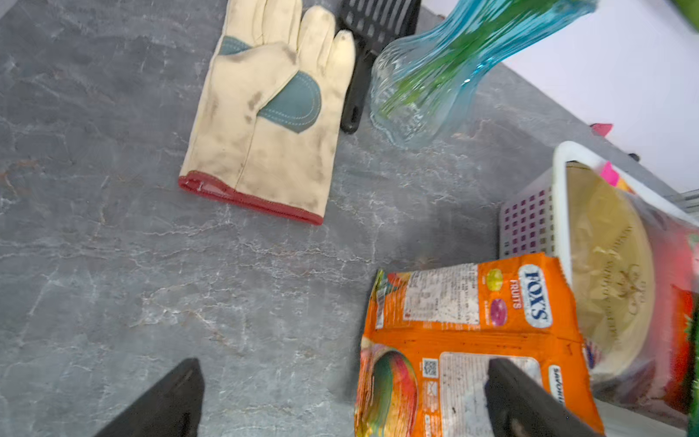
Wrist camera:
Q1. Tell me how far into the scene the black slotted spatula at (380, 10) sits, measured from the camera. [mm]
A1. 367 millimeters, roughly.

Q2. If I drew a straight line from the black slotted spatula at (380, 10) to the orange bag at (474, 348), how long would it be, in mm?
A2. Approximately 372 millimeters.

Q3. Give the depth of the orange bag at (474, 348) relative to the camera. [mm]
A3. That's 205 millimeters.

